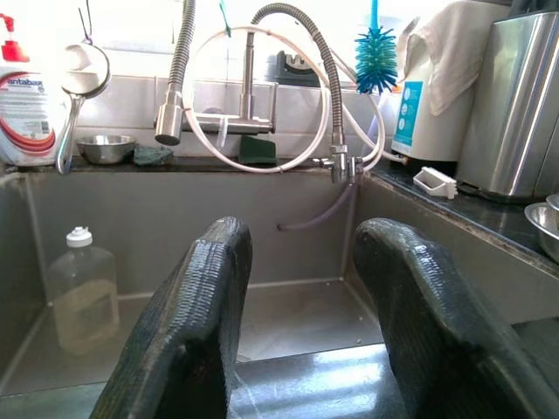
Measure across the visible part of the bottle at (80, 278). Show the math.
Actual size ≈ 17.1 cm
Endpoints: (77, 227), (86, 351)
Apparent size = sqrt((86 - 77)^2 + (351 - 227)^2) = 124 px
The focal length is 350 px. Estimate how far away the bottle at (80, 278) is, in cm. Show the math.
Distance = focal length * actual size / apparent size = 350 * 17.1 / 124 = 48.3 cm
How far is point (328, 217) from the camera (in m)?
0.632
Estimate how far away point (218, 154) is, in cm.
53.7
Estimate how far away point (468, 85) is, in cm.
51.6
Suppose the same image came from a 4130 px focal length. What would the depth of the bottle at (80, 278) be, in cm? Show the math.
Distance = focal length * actual size / apparent size = 4130 * 17.1 / 124 = 569.5 cm
